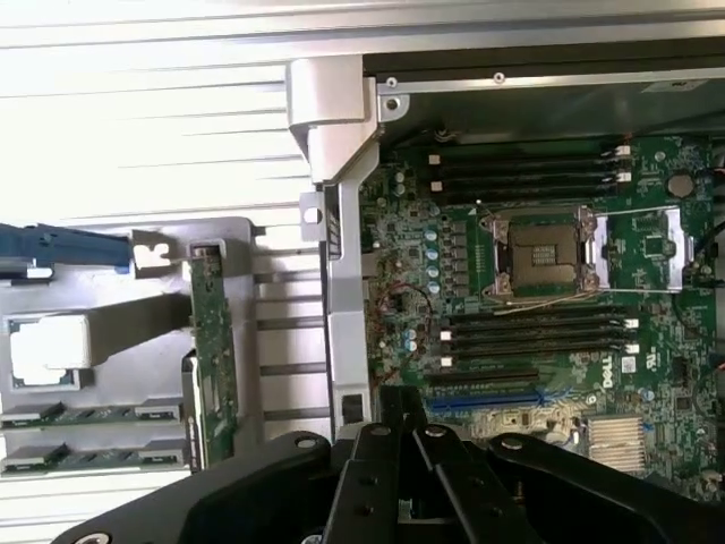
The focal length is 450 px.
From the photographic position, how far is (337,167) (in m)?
0.212

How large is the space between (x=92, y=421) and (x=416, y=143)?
0.335m

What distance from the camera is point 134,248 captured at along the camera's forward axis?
13.14 inches

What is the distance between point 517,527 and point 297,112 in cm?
19.1

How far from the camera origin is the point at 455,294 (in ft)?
1.191

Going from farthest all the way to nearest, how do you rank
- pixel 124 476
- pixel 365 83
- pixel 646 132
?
pixel 124 476 > pixel 646 132 > pixel 365 83

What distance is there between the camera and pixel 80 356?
0.761 ft

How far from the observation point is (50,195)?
371 millimetres

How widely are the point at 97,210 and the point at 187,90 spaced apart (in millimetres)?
126

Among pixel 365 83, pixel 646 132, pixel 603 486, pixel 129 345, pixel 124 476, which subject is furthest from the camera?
pixel 124 476

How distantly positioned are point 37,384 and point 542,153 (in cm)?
45.1

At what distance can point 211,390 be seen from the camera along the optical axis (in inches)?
12.37

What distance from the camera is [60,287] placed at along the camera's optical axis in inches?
14.47

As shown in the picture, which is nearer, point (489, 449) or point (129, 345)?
point (489, 449)

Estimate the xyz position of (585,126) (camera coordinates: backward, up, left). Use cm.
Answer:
(-32.9, 11.2, -16.6)

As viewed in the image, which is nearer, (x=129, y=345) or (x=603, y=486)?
(x=603, y=486)

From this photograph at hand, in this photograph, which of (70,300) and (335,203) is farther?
(70,300)

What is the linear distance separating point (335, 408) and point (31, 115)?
0.366 meters

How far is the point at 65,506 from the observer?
0.380m

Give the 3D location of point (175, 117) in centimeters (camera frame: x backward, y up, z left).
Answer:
(-37.1, 13.4, 15.7)

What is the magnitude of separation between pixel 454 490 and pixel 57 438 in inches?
16.11

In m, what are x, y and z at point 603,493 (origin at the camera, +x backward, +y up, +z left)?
(-0.085, -0.042, -0.047)

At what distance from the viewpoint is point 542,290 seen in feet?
1.193
